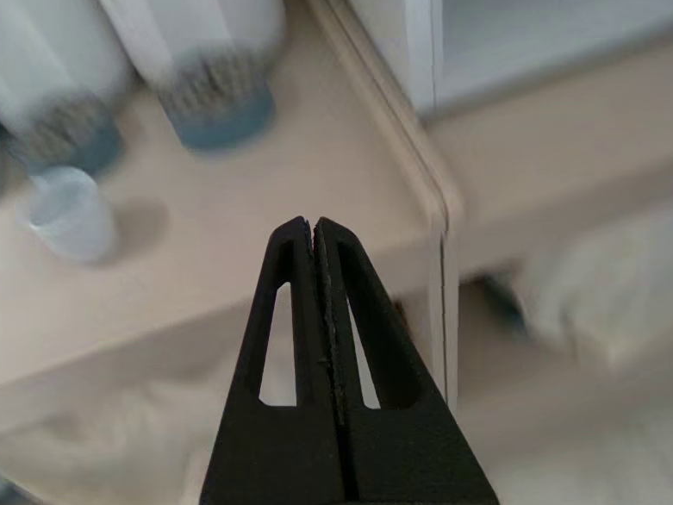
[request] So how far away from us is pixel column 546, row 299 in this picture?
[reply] roughly 85.9 cm
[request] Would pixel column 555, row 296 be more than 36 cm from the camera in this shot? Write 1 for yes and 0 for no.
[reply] 1
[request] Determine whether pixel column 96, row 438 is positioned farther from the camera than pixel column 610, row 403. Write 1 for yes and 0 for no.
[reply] 0
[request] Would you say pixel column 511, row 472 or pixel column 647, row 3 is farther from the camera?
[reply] pixel column 511, row 472
